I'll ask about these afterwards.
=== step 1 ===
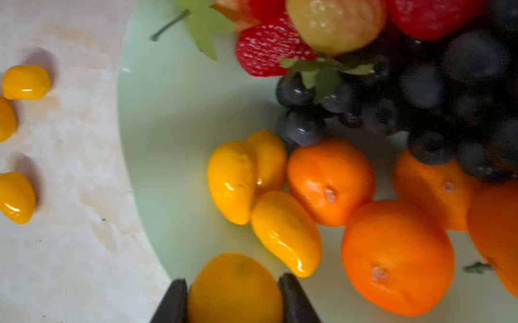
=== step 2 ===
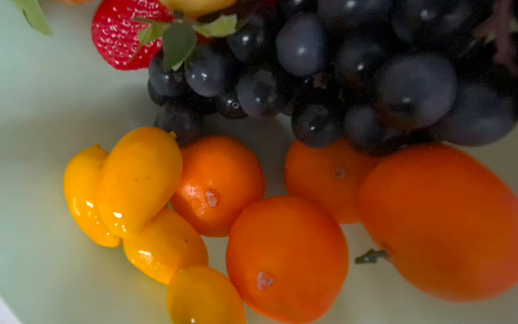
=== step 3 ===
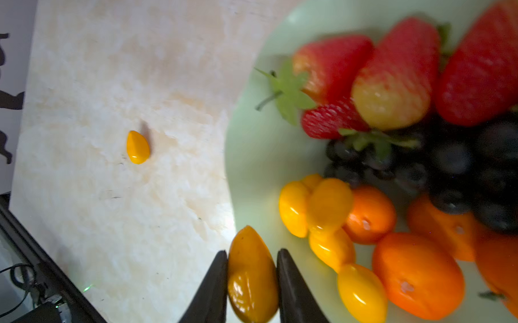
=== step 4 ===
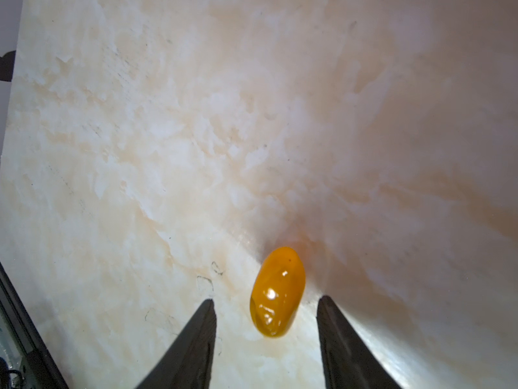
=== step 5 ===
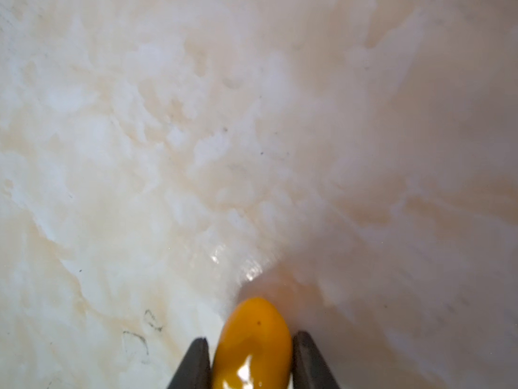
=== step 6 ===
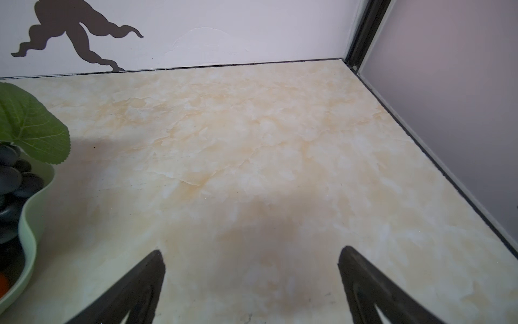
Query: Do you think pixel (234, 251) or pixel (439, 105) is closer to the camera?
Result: Pixel (234, 251)
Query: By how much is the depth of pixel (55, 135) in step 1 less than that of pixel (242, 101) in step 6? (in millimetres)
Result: 89 mm
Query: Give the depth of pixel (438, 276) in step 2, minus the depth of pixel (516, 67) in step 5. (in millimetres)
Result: 20 mm
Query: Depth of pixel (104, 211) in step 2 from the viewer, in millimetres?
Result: 101 mm
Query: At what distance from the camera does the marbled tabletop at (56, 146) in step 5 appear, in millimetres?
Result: 130 mm
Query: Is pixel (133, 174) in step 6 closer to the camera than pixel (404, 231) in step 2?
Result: No
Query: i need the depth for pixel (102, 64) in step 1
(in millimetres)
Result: 214 mm
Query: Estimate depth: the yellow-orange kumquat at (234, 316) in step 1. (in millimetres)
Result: 88 mm
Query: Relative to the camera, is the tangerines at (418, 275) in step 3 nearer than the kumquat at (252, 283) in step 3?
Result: No
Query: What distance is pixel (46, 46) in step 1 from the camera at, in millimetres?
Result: 223 mm
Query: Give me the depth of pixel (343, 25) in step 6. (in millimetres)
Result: 424 mm
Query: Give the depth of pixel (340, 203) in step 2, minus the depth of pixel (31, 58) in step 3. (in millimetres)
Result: -208 mm
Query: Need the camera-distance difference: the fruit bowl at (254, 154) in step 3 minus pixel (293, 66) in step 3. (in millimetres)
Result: 38 mm
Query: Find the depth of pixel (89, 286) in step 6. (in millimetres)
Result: 162 mm
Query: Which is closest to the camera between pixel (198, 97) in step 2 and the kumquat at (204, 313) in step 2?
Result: The kumquat at (204, 313) in step 2
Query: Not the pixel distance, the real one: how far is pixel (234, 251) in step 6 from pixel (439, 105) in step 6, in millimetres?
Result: 383 mm
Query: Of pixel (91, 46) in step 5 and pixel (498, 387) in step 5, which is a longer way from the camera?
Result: Pixel (91, 46) in step 5
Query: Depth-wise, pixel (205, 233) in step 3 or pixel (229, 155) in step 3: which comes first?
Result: Pixel (229, 155) in step 3
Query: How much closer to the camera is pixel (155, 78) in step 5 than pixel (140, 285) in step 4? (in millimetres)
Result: 63 mm
